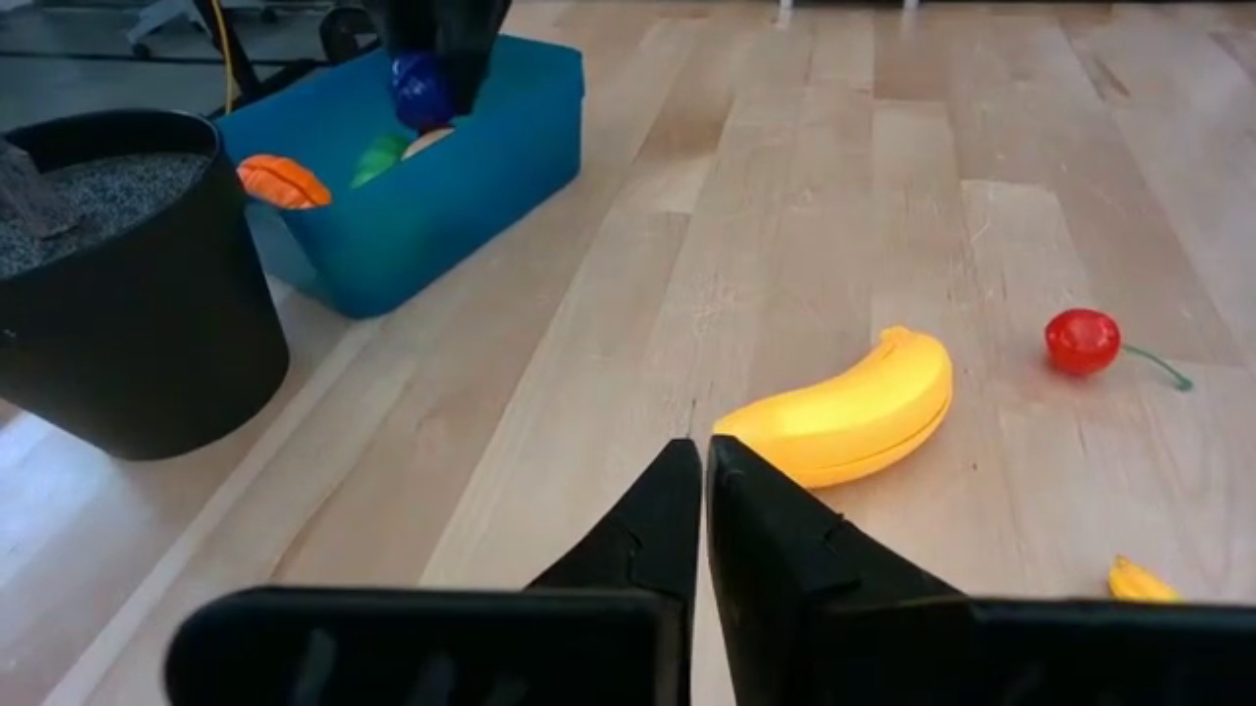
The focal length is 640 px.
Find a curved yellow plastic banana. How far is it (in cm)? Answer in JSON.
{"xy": [838, 428], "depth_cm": 20.5}
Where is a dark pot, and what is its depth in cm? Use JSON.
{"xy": [142, 334], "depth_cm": 20.9}
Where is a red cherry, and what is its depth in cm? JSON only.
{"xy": [1084, 334], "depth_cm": 23.8}
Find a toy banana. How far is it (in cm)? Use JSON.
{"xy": [1141, 581], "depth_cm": 18.3}
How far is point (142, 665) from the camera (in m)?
0.193
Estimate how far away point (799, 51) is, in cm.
49.7
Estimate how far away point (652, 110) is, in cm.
44.2
